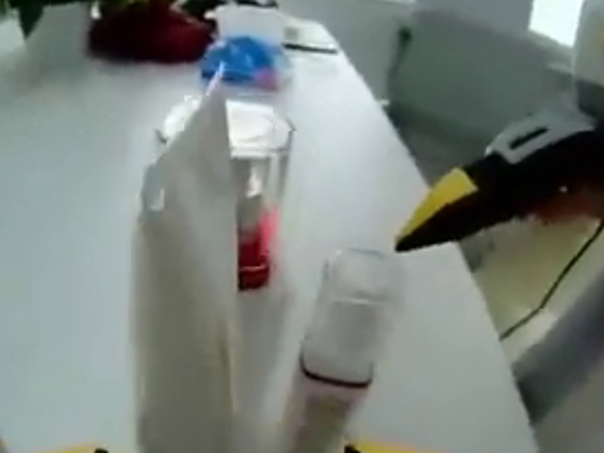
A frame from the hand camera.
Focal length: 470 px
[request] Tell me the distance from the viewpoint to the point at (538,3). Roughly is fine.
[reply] 198 centimeters.
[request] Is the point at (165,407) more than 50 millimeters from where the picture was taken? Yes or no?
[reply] Yes.
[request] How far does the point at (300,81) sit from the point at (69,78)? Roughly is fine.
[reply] 41 centimeters.
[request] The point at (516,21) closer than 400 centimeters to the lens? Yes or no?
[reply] Yes.
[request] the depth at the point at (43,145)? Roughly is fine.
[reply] 47 centimeters.
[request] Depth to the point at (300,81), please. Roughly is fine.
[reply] 84 centimeters.
